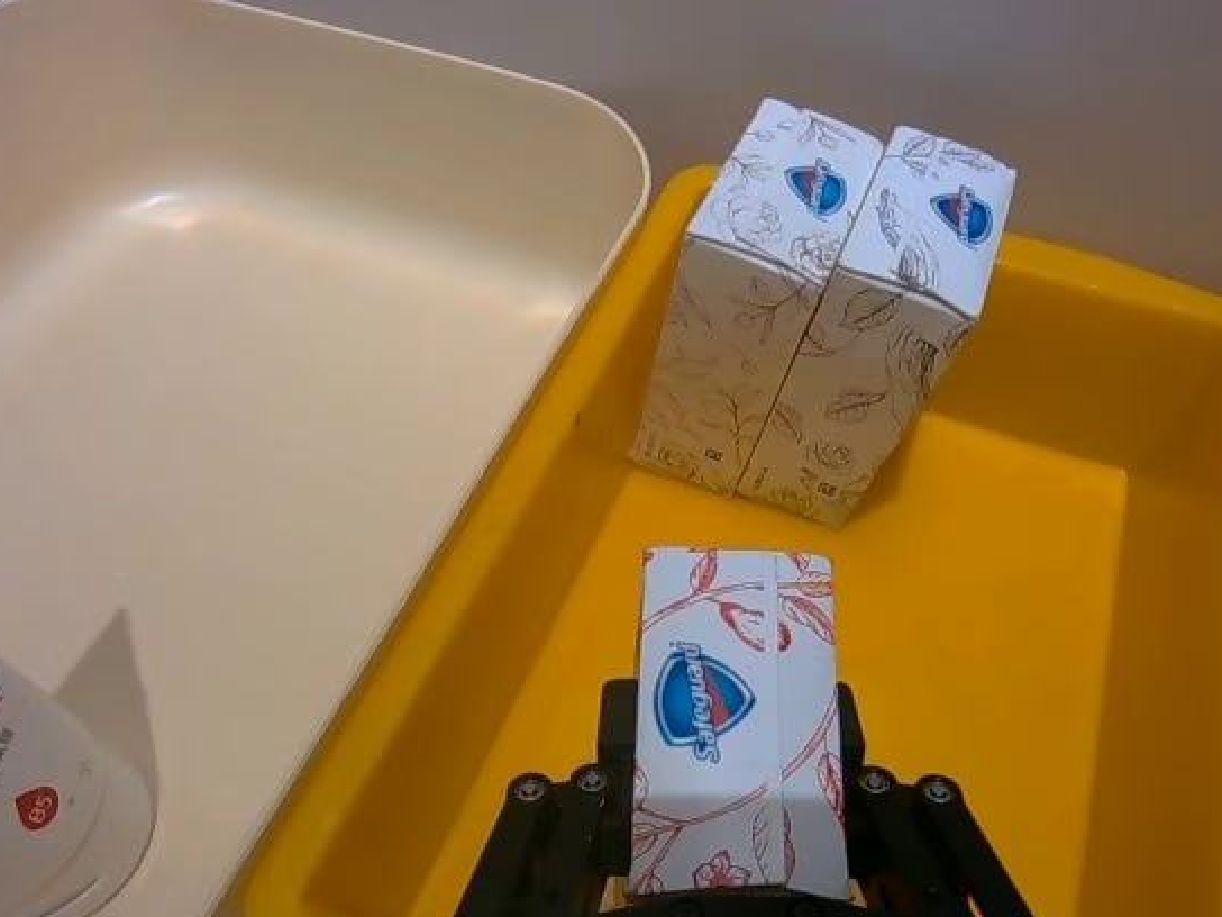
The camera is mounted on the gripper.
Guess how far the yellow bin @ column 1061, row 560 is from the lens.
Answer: 281 millimeters
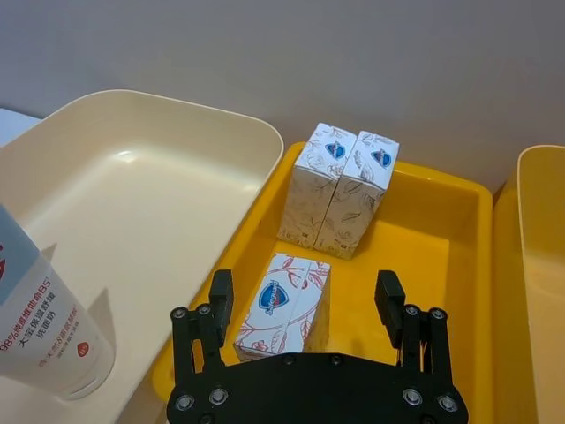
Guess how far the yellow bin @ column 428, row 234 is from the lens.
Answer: 342 millimeters
